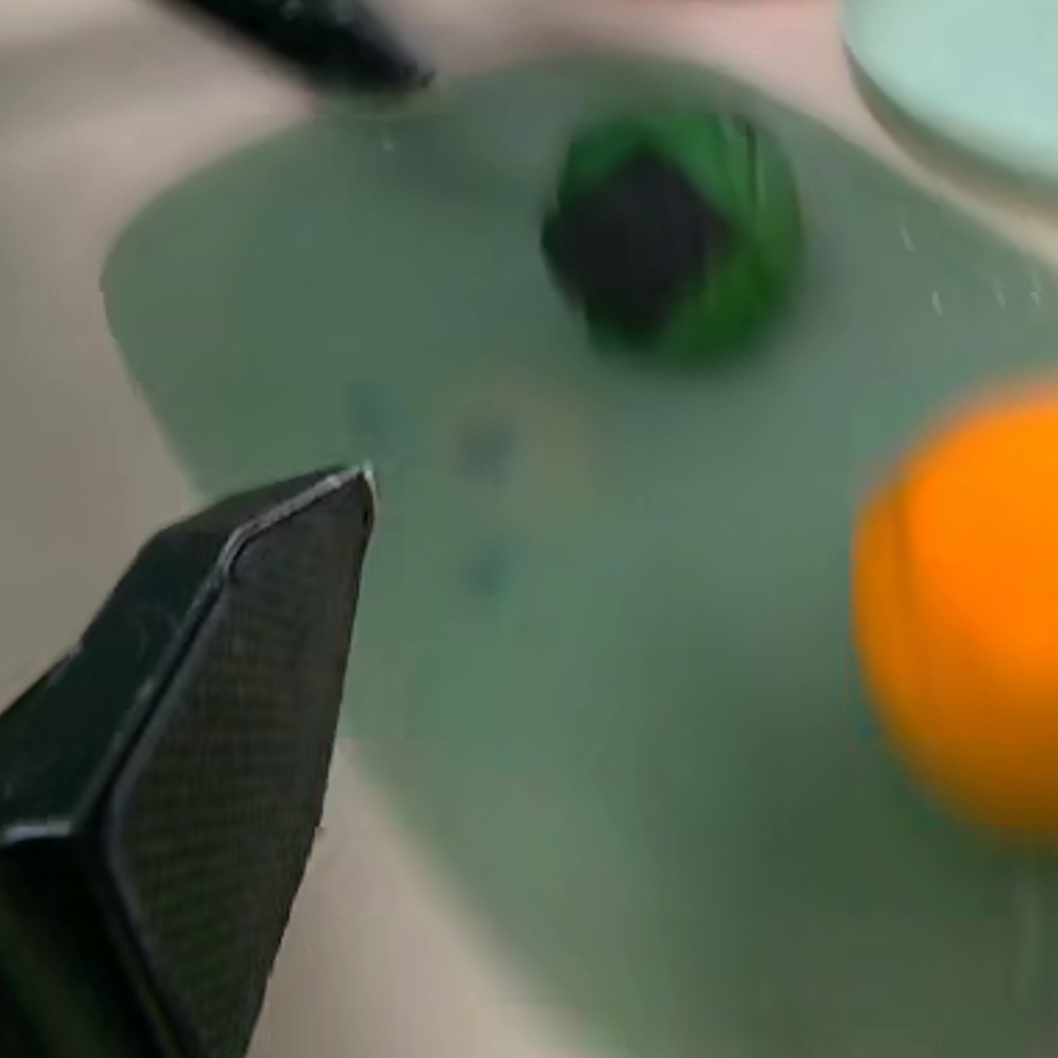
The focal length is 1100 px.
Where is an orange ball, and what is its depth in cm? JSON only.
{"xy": [1020, 641], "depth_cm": 15.5}
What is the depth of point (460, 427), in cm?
25.4
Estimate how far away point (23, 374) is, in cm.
27.1
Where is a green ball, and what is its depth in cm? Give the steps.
Position in the image: (675, 246)
Edges: (552, 206), (801, 256)
Size in the image = √((801 − 552)² + (256 − 206)²) = 254 px
Physical size ≈ 5.8 cm
Distance = focal length × physical size ÷ size in the image = 1100 × 5.8 ÷ 254 = 25.1 cm
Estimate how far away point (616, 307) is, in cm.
24.5
